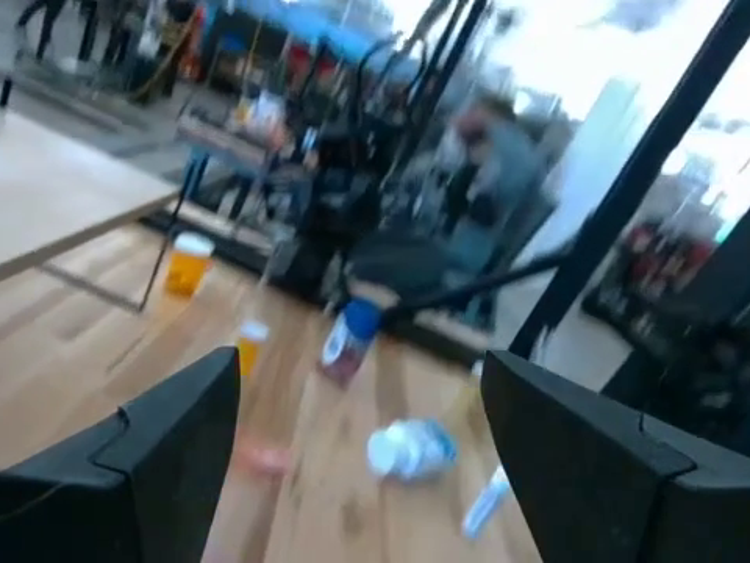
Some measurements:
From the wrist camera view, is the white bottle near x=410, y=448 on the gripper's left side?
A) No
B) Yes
A
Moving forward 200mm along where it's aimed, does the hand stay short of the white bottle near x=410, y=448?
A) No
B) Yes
B
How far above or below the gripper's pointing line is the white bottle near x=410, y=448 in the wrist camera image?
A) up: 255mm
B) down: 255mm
B
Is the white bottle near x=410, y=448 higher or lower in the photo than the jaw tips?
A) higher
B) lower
B
